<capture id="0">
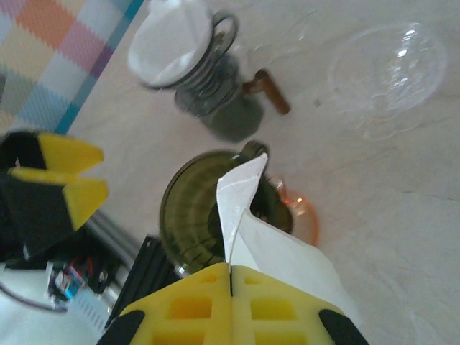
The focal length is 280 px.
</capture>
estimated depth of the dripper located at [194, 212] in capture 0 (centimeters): 27
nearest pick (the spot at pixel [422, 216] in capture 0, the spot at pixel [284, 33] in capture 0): spot at pixel [422, 216] in capture 0
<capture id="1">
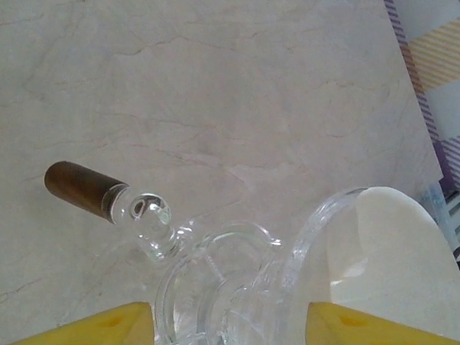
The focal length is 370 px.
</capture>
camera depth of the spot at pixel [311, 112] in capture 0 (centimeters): 39
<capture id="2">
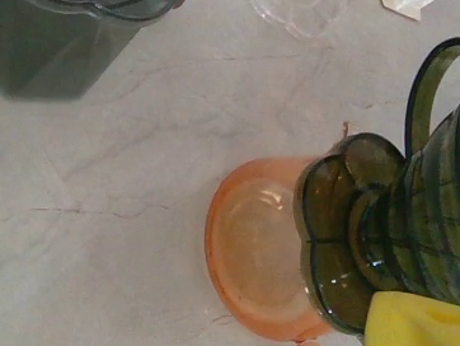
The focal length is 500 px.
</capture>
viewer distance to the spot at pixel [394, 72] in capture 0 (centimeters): 36
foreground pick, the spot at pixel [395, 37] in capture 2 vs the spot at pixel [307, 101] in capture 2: spot at pixel [307, 101] in capture 2
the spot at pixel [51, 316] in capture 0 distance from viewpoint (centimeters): 50
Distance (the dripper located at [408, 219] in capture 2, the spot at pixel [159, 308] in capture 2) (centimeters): 14
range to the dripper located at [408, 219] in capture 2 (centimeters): 18
